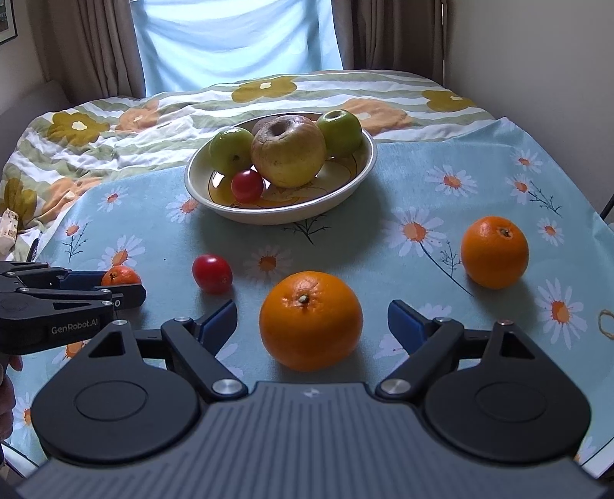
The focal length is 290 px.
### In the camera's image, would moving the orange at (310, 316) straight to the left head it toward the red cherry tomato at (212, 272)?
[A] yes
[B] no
A

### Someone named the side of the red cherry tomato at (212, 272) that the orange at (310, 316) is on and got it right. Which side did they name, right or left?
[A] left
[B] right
B

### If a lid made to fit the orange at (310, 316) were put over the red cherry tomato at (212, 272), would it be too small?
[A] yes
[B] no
B

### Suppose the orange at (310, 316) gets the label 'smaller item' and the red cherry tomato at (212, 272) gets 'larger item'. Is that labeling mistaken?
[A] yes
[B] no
A

